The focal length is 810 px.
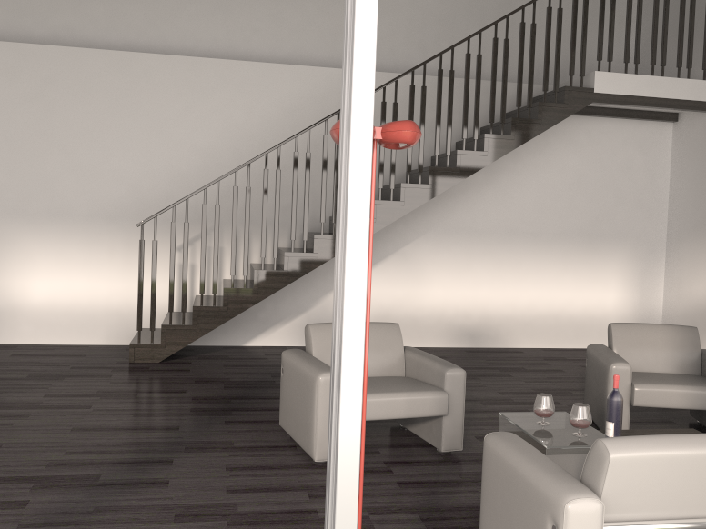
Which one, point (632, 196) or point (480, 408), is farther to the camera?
point (632, 196)

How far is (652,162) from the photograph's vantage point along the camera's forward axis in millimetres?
9276

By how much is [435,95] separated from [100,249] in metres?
3.90

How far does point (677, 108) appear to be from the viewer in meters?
8.22

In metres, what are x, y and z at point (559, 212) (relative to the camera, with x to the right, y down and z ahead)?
(2.36, -0.60, 9.13)

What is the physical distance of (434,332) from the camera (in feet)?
29.5

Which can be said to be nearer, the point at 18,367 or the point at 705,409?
the point at 705,409

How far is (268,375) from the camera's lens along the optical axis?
7.10 meters

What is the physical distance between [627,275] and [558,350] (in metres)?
1.25

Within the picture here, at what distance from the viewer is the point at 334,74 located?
8614 mm

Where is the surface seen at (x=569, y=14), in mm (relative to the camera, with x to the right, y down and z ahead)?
(2733, -3172, 10037)

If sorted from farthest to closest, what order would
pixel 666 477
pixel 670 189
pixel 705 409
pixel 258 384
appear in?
pixel 670 189 > pixel 258 384 > pixel 705 409 > pixel 666 477

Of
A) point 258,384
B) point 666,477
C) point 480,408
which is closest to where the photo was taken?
point 666,477

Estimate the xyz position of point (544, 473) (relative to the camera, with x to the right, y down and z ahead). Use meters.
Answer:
(0.68, 0.74, 2.83)

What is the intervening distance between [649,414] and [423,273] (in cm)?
338

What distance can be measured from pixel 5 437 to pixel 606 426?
11.6ft

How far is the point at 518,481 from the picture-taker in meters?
2.96

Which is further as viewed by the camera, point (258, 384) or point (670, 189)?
point (670, 189)

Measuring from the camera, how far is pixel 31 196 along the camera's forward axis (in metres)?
8.21

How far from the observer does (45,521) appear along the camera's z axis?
12.1 ft

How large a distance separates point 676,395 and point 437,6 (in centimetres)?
622

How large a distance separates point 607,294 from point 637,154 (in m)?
1.67

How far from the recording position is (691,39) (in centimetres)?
820
